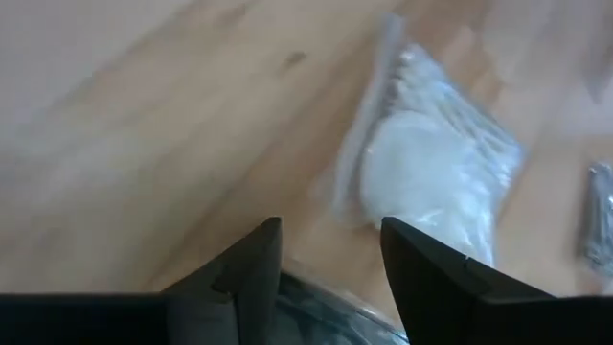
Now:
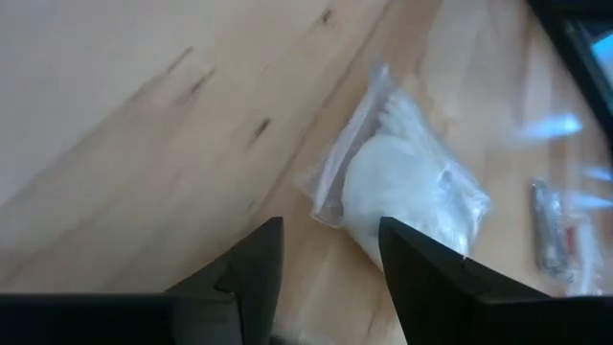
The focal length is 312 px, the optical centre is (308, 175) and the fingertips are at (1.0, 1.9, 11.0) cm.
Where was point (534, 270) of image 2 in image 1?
[572, 259]
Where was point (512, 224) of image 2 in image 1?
[559, 211]
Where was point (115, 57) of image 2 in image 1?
out of view
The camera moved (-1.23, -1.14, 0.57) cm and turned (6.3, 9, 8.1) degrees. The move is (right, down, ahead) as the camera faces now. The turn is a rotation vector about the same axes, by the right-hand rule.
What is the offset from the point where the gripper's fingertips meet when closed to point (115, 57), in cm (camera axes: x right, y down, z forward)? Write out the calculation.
Match in image 1: out of view, so can't triangulate
Estimated depth ≈ 9.5 cm
Right of the camera = (x - centre x) * depth / focal length = (115 - 308) * 9.5 / 312 = -5.9 cm
Down from the camera = (y - centre y) * depth / focal length = (57 - 175) * 9.5 / 312 = -3.6 cm
From the fingertips = (right, down, depth) - fingertips = (-5.9, -3.6, 9.5) - (1.0, 1.9, 11.0) = (-6.9, -5.5, -1.5) cm
Between the fingers? no
